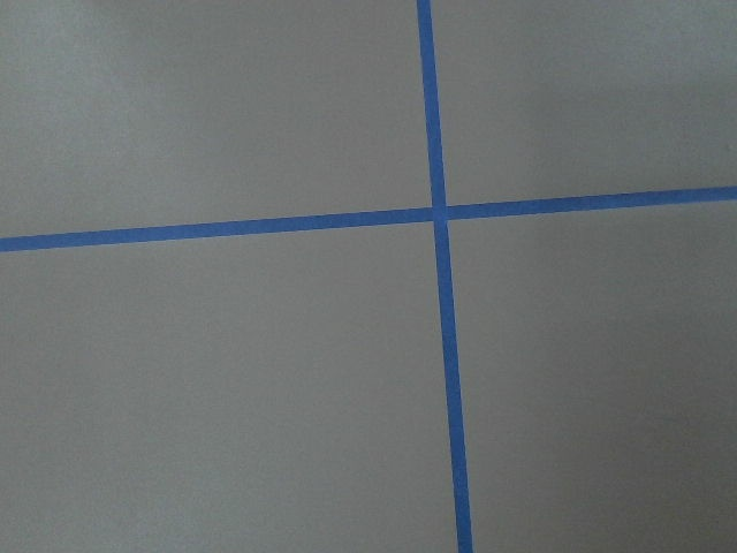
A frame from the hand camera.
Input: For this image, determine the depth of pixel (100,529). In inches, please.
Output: I'd say 14.5 in.
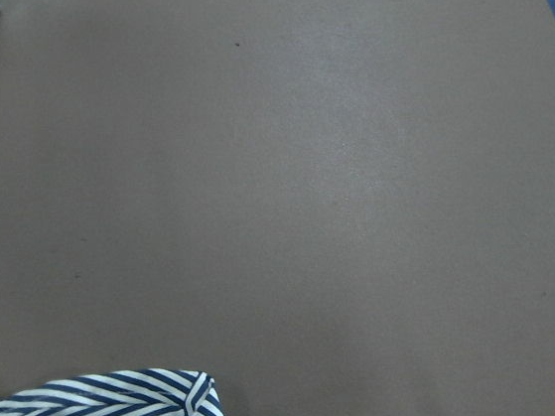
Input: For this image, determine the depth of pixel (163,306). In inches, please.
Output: I'd say 9.8 in.
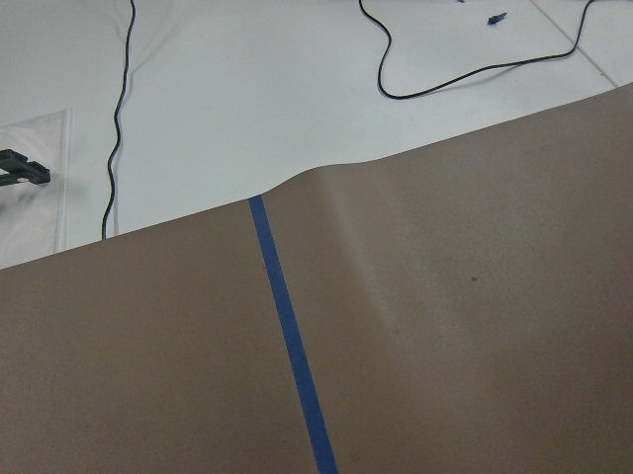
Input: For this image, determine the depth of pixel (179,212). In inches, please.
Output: I'd say 18.9 in.
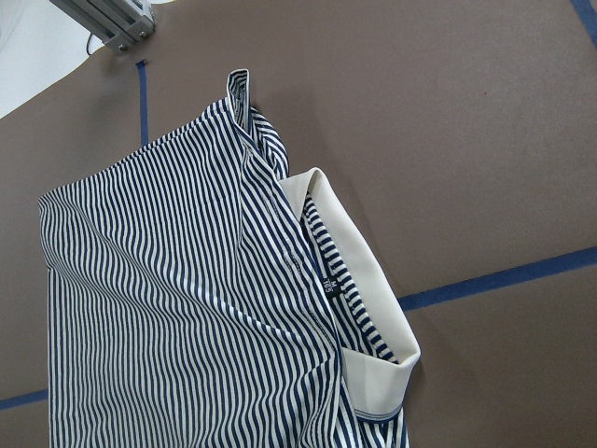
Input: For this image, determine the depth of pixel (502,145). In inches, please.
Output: I'd say 11.6 in.
